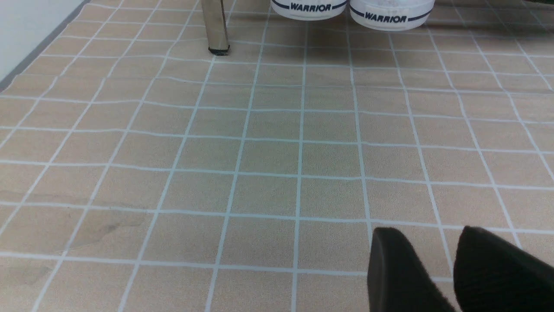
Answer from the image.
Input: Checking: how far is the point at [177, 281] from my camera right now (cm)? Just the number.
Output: 23.1
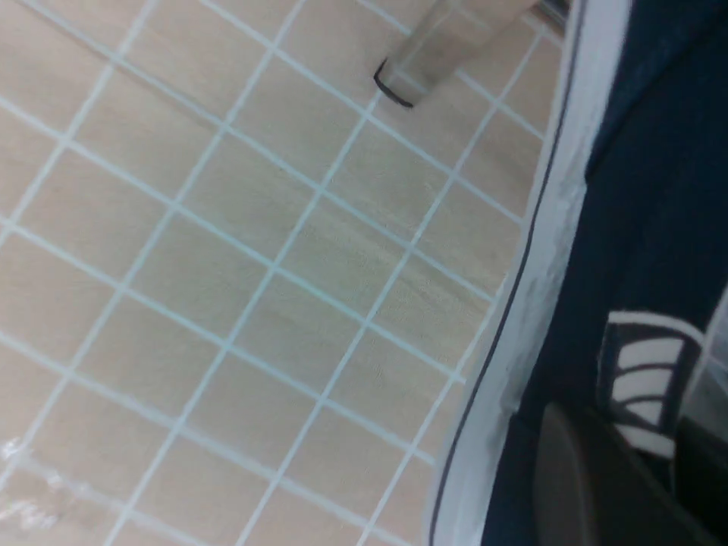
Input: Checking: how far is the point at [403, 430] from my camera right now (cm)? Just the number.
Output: 30.6
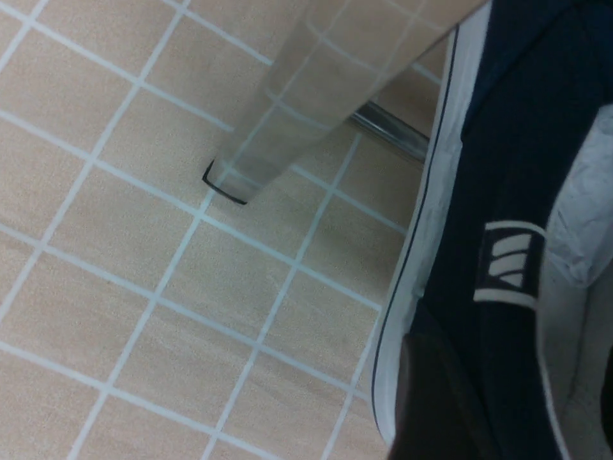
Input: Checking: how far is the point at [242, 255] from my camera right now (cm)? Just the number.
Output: 25.0
